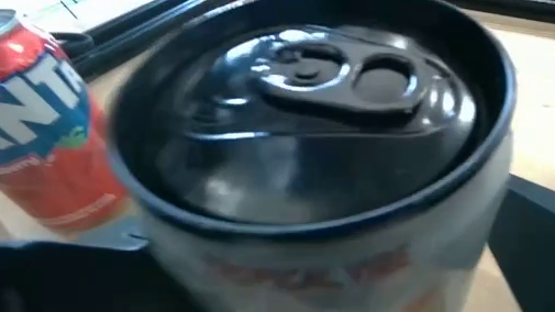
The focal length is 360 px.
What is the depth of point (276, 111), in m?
0.081
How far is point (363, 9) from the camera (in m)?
0.110
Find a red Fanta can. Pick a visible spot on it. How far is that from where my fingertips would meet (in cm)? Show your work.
Where the fingertips would meet: at (365, 174), depth ~ 10.9 cm
Red Fanta can: at (40, 154), depth ~ 18.3 cm
Ahead = object depth - fingertip depth = 18.3 - 10.9 = 7.4 cm
Right of the fingertips ~ -16.1 cm
Down from the fingertips ~ 0.3 cm
Straight-line distance = sqrt(ahead**2 + right**2 + down**2) = sqrt(7.4**2 + (-16.1)**2 + 0.3**2) = 17.7 cm
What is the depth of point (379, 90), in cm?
8.4
